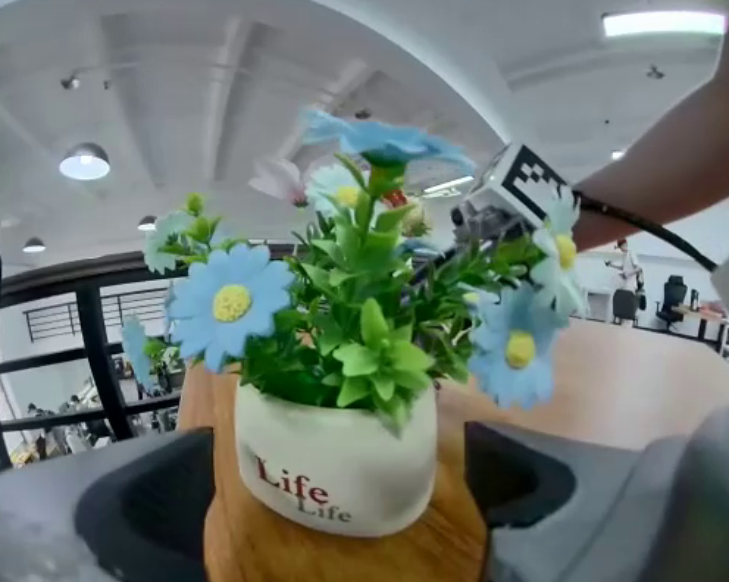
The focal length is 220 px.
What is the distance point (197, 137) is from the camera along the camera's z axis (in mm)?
2979

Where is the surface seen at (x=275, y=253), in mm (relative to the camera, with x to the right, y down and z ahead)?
(-260, -115, 619)

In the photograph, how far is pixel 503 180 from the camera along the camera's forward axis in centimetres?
14.0

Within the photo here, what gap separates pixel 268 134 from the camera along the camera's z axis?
342.7 centimetres

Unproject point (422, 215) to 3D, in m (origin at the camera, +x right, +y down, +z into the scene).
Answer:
(0.132, -0.172, 0.493)

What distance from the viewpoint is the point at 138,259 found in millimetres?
393

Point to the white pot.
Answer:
(335,462)

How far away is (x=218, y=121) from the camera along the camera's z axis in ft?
8.784

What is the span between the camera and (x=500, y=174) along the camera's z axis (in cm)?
14.1

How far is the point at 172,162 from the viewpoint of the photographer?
10.798ft

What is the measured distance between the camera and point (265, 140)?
3575 millimetres
